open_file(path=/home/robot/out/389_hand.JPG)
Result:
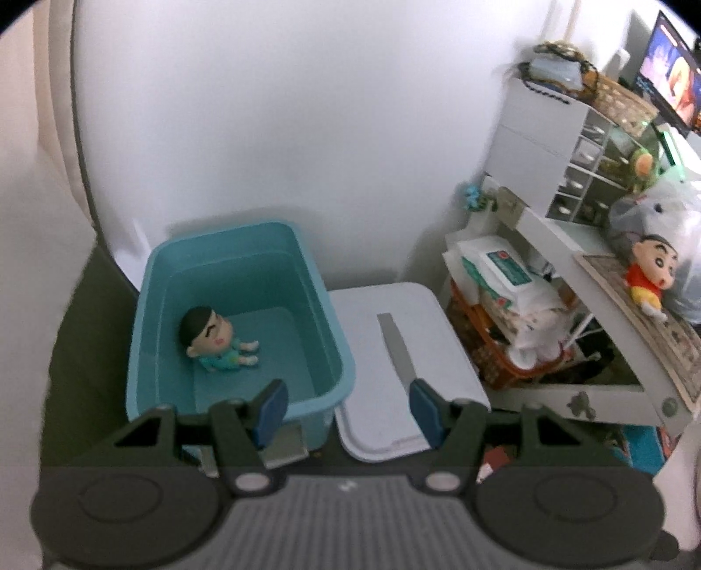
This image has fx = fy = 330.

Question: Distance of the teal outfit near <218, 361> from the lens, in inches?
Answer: 15.5 inches

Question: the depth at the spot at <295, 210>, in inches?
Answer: 18.6 inches

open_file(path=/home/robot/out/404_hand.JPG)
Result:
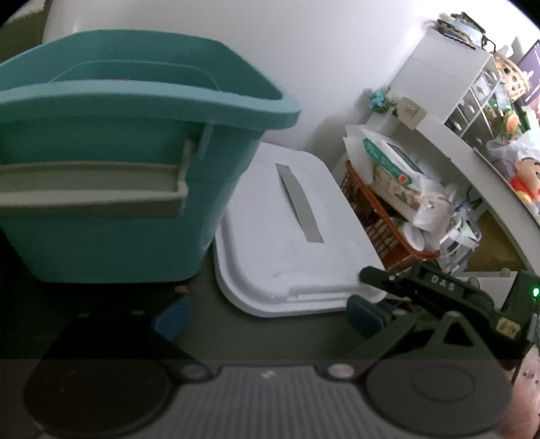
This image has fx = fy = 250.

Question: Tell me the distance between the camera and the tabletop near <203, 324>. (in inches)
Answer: 7.1 inches

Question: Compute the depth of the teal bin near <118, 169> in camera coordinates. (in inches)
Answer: 3.2 inches

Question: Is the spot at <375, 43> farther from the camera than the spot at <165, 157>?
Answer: yes

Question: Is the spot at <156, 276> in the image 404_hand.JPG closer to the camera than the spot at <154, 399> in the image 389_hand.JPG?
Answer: yes

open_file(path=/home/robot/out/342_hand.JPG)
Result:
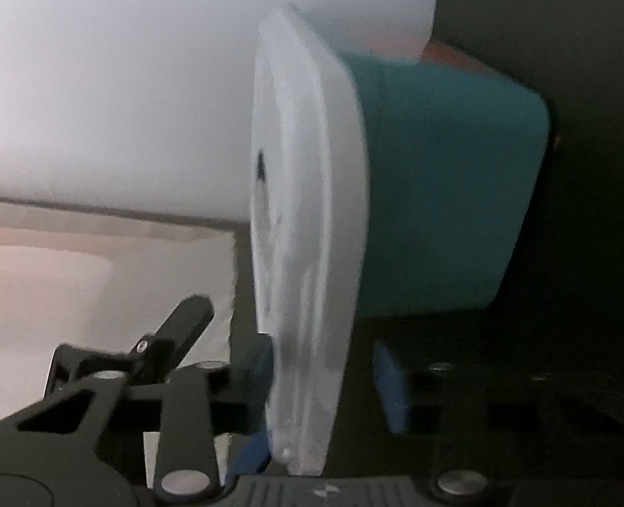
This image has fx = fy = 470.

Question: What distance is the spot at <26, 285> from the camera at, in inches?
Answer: 18.1 inches

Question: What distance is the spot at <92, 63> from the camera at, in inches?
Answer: 19.1 inches

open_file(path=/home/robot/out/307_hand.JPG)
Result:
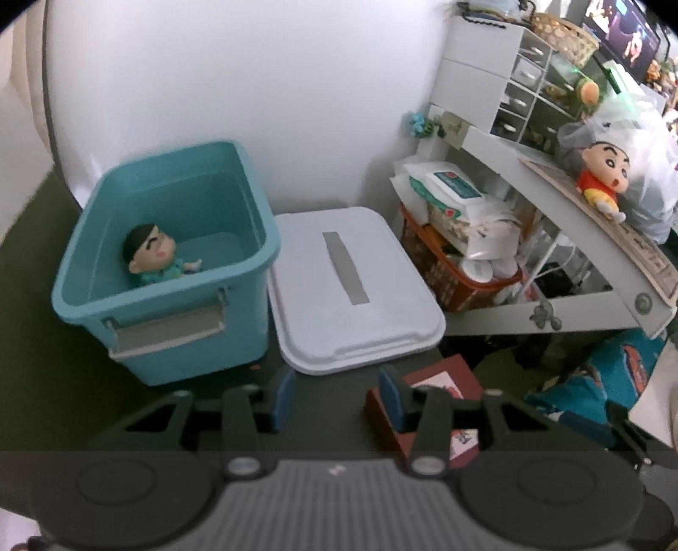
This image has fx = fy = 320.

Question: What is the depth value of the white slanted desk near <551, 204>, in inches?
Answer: 11.3 inches

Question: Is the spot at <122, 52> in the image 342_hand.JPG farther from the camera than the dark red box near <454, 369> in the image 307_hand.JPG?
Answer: yes

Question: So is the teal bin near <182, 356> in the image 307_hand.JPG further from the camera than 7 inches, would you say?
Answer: yes

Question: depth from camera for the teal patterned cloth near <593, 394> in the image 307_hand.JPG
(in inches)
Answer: 14.0 inches

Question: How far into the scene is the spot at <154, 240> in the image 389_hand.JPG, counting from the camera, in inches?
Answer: 16.9 inches

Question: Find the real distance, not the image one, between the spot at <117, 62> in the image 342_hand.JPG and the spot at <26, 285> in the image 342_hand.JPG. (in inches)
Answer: 11.0 inches

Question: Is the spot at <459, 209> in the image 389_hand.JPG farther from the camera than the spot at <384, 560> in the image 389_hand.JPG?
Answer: yes

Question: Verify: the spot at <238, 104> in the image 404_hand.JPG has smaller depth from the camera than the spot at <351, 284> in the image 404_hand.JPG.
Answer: yes

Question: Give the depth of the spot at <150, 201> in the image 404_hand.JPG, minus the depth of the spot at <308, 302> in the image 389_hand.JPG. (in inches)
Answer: -12.0 inches

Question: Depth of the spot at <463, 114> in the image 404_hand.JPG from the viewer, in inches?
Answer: 11.5 inches

